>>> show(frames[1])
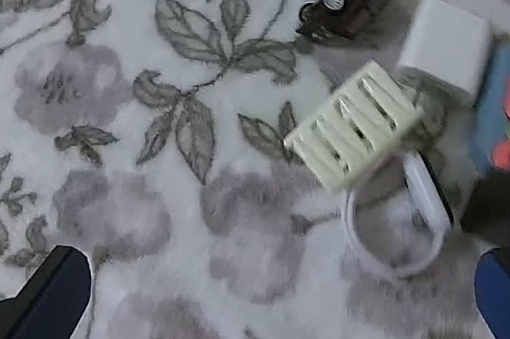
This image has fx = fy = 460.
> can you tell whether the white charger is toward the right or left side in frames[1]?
Right.
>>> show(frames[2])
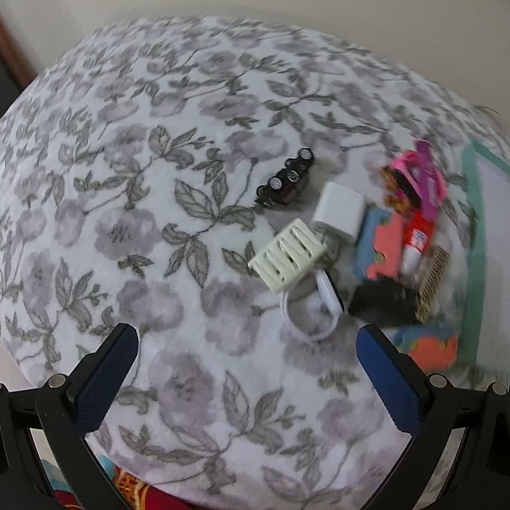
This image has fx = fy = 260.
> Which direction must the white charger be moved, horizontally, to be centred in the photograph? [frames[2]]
Left.
